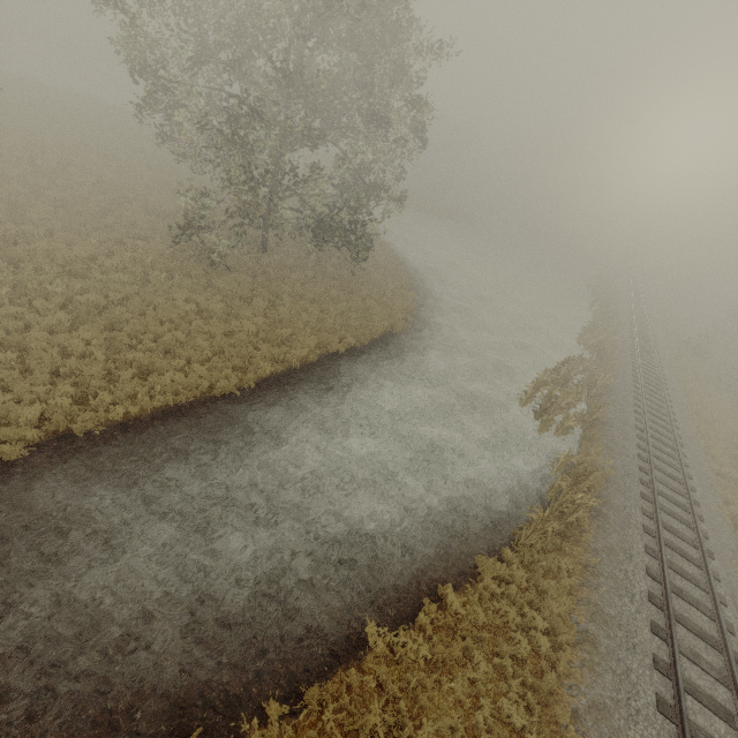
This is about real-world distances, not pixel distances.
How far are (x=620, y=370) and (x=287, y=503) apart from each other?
25.6 meters

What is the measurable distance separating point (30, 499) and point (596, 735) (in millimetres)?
13159

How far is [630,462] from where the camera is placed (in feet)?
53.6

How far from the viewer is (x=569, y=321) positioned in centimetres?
3450

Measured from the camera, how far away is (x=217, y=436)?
36.8 feet

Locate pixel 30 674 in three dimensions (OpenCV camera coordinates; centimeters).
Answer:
(-569, 513, 621)

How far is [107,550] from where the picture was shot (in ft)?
26.2

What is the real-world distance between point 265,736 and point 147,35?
24.1 m

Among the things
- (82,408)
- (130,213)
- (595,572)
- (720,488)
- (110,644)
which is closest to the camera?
(110,644)

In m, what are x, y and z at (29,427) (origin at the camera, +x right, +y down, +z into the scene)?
(-8.45, 1.45, 9.18)

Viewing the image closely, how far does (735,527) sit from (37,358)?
2731 cm

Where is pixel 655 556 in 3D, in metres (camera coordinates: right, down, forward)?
(9.37, 6.13, 12.07)

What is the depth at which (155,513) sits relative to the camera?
8891 millimetres

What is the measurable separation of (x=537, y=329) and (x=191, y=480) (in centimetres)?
2758

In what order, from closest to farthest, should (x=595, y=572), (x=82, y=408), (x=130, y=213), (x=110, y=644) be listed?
1. (x=110, y=644)
2. (x=82, y=408)
3. (x=595, y=572)
4. (x=130, y=213)

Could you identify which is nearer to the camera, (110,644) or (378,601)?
(110,644)

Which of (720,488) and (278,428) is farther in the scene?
(720,488)

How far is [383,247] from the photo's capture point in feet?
101

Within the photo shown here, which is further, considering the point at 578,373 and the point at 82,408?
the point at 578,373
